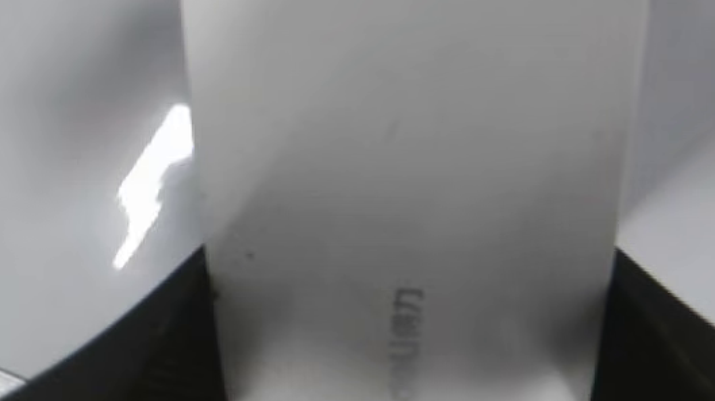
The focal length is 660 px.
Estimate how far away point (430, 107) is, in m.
0.089
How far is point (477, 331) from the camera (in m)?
0.101
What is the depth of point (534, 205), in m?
0.094
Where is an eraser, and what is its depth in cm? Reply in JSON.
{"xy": [410, 153], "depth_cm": 9.2}
